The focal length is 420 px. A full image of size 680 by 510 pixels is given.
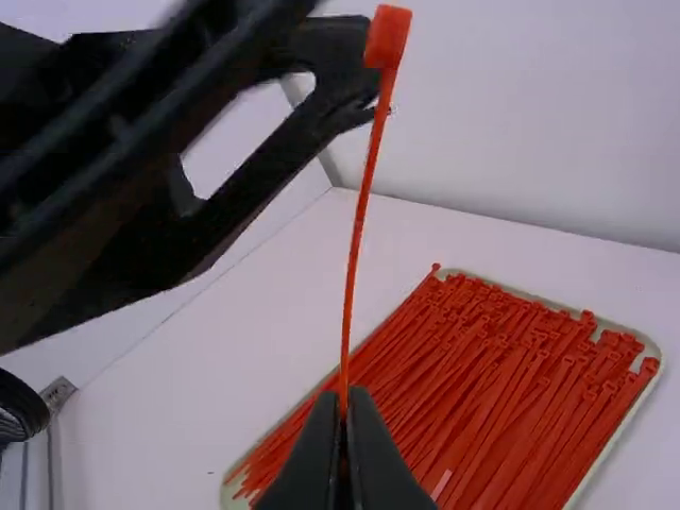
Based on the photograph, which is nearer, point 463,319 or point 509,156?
point 463,319

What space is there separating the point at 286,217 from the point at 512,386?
59.0 centimetres

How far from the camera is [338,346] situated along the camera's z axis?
0.52m

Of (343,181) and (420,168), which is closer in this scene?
(420,168)

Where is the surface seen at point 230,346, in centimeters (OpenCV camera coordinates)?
(-16.5, 12.9, 61.7)

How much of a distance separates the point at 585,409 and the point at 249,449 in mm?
333

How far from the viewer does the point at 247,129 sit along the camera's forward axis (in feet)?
2.54

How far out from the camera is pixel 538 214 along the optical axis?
0.56 metres

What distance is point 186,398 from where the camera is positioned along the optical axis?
0.57 metres

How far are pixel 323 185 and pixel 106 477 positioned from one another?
2.069 ft

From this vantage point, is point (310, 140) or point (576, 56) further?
point (576, 56)

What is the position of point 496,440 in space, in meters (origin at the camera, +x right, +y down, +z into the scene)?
(0.130, 0.151, 0.346)

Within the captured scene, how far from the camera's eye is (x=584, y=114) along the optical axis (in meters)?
0.43

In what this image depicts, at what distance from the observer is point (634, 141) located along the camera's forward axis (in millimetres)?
408

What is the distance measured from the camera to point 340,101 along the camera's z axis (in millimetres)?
85

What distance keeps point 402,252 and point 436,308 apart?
15.4 cm

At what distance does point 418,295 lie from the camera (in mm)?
517
